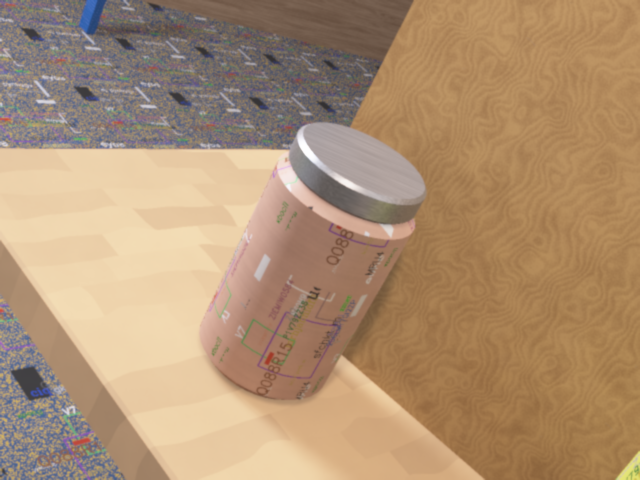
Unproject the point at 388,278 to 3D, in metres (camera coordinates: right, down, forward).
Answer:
(0.038, 0.022, 0.520)

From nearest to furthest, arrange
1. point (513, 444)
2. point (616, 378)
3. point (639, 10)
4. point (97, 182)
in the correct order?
point (639, 10) → point (616, 378) → point (513, 444) → point (97, 182)

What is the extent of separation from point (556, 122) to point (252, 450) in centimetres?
21.7

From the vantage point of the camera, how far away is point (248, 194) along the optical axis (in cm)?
66.4

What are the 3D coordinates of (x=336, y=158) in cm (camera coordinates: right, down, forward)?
(0.8, -3.8, 43.7)

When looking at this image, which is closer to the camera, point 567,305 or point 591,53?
point 591,53

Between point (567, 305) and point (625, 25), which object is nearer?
point (625, 25)

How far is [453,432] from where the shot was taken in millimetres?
514

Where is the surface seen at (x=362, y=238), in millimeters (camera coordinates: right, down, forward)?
(20, -1, 431)

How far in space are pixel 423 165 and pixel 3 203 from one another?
23.8 cm

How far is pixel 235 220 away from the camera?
2.052 ft

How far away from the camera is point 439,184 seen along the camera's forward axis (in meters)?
0.492

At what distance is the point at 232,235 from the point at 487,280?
191mm

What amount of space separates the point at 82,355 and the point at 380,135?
0.195 metres

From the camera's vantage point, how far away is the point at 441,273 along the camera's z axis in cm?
50.1

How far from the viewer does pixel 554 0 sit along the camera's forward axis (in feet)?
1.445

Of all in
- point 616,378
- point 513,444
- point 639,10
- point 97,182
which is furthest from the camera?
point 97,182

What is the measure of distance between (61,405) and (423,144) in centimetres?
124.1

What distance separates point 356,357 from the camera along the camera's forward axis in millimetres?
542

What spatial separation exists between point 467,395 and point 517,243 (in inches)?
3.60

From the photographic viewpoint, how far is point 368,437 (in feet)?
1.625

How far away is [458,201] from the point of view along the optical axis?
487 mm

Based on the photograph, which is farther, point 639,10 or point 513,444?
point 513,444
